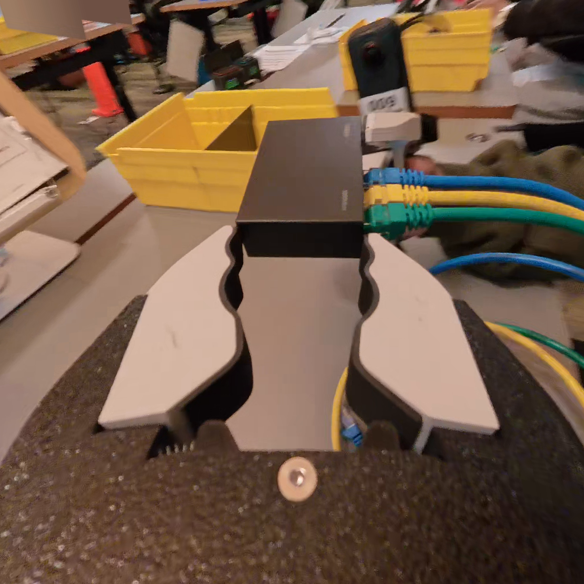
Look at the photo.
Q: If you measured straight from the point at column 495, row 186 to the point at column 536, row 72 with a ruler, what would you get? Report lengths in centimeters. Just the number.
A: 111.5
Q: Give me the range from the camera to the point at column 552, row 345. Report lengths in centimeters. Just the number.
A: 25.4
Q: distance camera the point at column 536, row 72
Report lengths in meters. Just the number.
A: 0.859
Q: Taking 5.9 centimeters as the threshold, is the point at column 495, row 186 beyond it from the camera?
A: yes
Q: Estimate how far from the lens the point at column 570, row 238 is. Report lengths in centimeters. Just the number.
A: 27.5
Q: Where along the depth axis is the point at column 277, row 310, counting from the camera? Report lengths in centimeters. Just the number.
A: 33.8
